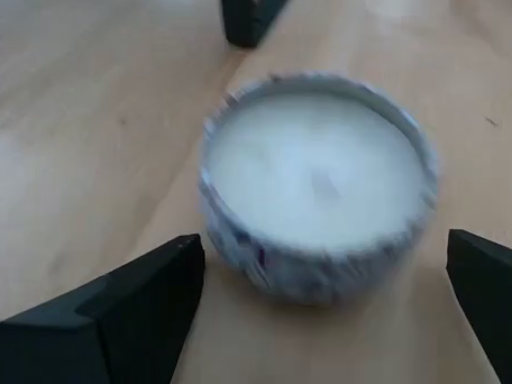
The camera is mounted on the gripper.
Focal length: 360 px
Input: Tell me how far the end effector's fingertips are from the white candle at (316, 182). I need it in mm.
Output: 23 millimeters
